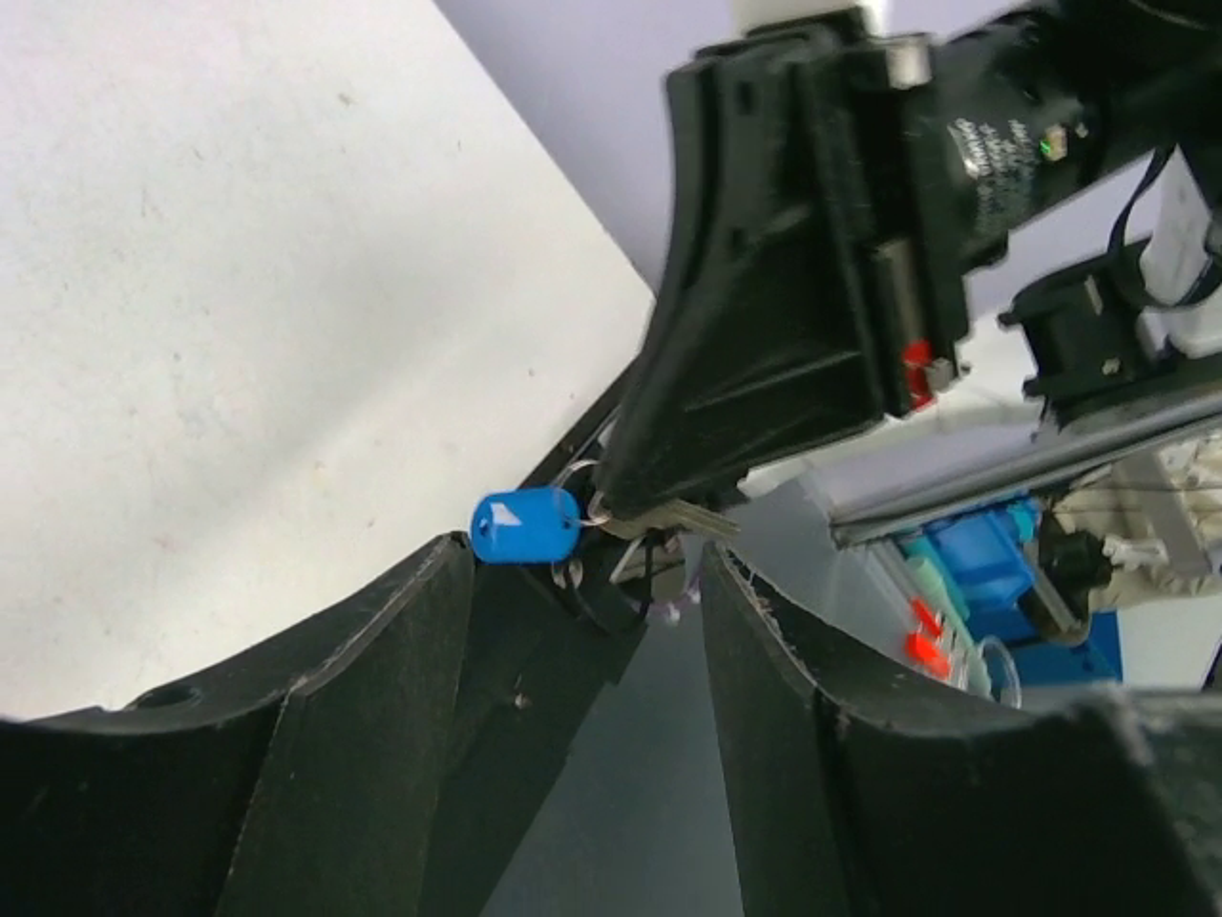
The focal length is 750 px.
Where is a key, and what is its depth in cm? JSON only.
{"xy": [520, 526], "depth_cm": 22.0}
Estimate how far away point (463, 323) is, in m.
0.594
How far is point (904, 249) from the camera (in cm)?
18.1
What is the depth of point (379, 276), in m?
0.556
